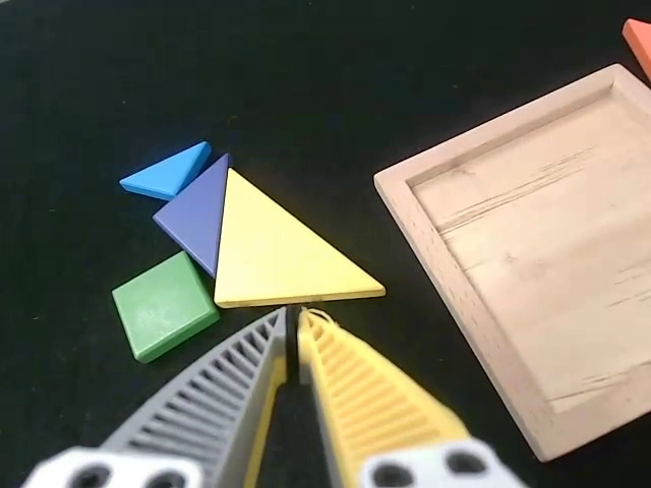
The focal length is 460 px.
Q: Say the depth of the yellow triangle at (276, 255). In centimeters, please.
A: I'd estimate 18.1 centimeters.
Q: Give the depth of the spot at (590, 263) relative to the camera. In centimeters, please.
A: Approximately 16.1 centimeters.
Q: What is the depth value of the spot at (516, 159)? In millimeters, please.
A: Depth: 186 millimeters.
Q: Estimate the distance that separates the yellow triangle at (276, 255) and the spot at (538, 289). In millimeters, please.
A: I'd say 97 millimeters.
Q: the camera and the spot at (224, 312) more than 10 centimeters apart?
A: yep
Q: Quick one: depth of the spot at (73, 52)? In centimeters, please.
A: The camera is 28.6 centimeters from the spot at (73, 52).
